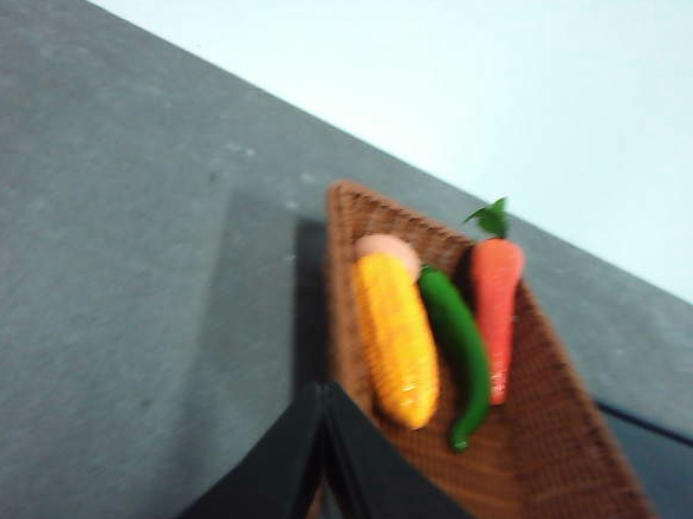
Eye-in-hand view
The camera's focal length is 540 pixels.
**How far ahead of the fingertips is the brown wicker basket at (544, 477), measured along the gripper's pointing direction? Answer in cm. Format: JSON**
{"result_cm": 16.8}

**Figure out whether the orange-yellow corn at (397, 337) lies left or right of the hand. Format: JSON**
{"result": "right"}

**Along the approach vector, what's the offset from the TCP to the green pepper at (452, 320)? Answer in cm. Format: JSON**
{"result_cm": 26.5}

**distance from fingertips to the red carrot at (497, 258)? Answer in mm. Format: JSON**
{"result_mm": 353}

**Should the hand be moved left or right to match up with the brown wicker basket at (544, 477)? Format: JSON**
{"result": "right"}

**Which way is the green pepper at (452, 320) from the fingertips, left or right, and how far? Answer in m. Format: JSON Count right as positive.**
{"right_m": 0.097}

